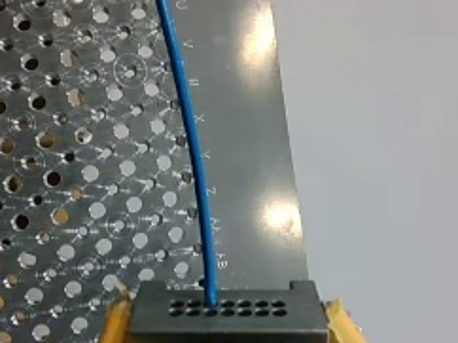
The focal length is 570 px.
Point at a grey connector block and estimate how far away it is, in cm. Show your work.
Position in the image: (248, 340)
Edge pixels: (127, 332), (326, 330)
Size in pixels = √((326 − 127)² + (332 − 330)²) = 199 px
True size ≈ 4.0 cm
Distance = focal length × true size ÷ size in pixels = 570 × 4.0 ÷ 199 = 11.5 cm
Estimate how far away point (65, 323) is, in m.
0.307
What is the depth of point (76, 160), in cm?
30.2
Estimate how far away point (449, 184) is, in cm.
37.0
